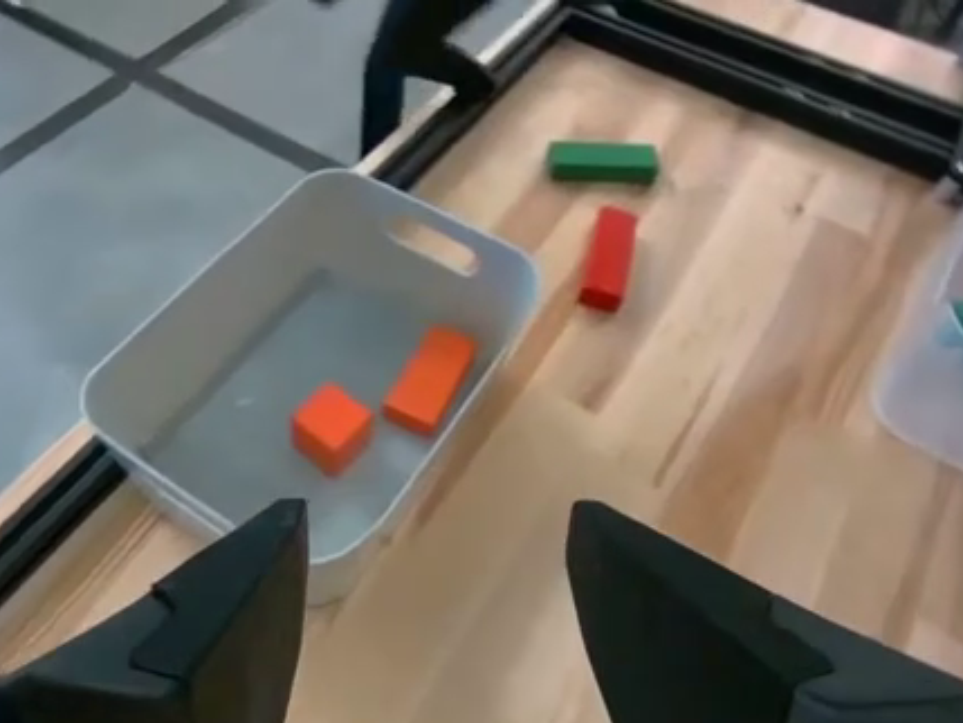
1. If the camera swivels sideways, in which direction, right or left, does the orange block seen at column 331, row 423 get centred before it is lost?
left
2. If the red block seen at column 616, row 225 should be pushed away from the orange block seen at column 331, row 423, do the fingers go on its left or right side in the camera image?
left
